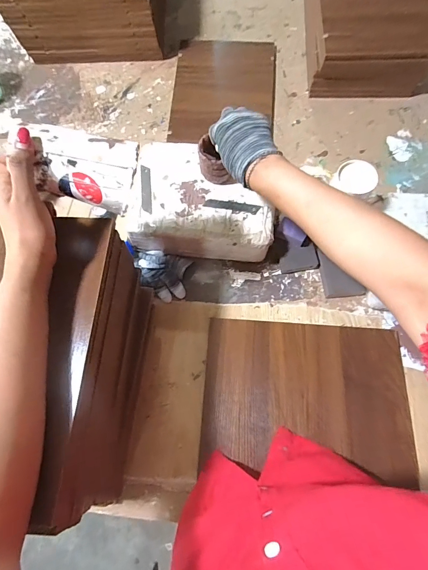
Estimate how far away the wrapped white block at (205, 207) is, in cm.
62.1
